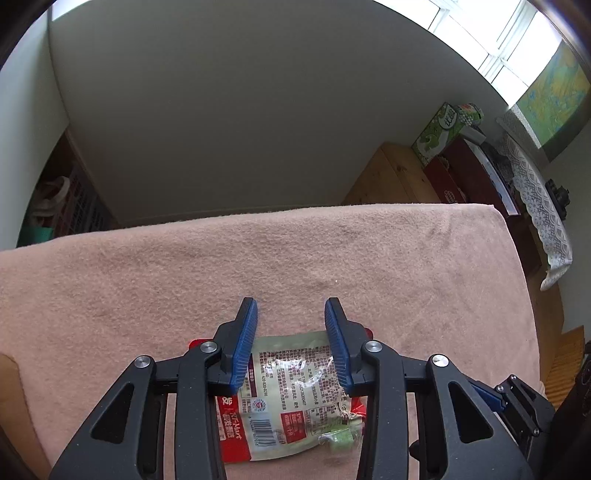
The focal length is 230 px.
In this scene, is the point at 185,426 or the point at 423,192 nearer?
the point at 185,426

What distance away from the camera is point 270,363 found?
0.348 ft

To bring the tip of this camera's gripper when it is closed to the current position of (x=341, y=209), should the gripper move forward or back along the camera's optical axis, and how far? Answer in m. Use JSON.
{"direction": "forward", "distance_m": 0.041}

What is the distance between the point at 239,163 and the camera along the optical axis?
65.8 cm

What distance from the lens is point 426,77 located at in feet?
1.432

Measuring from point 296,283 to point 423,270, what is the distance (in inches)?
4.34

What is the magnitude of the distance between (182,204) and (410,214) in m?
0.780

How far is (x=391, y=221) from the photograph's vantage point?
0.177 metres

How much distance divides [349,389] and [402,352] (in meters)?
0.091

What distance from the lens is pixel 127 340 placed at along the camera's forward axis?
3.77 inches

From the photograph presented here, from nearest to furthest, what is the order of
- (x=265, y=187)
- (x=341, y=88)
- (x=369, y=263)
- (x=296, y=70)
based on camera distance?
(x=369, y=263) → (x=296, y=70) → (x=341, y=88) → (x=265, y=187)

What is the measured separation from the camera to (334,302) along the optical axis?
0.111 m

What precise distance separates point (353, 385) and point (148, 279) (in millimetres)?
119

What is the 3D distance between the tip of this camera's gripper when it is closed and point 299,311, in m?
0.006

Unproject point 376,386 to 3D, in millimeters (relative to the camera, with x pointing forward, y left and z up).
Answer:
(58, -27, -44)

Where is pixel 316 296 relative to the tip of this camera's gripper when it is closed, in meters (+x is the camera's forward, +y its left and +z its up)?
(0.005, -0.015, 0.004)

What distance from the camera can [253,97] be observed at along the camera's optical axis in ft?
1.508

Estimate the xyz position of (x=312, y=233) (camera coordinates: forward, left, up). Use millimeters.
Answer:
(154, -14, 8)

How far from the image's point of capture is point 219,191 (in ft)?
2.488

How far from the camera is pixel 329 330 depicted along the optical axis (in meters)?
0.103

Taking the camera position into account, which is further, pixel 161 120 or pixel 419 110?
pixel 419 110

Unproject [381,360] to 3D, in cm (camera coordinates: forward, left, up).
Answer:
(6.8, -3.2, -4.1)

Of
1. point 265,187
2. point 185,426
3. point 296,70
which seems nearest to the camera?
point 185,426

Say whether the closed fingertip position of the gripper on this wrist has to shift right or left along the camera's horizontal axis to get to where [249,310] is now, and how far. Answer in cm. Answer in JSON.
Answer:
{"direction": "left", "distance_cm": 2.0}

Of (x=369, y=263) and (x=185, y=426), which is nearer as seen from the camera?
(x=185, y=426)

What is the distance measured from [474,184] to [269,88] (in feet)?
2.125

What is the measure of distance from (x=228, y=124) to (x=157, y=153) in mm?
222
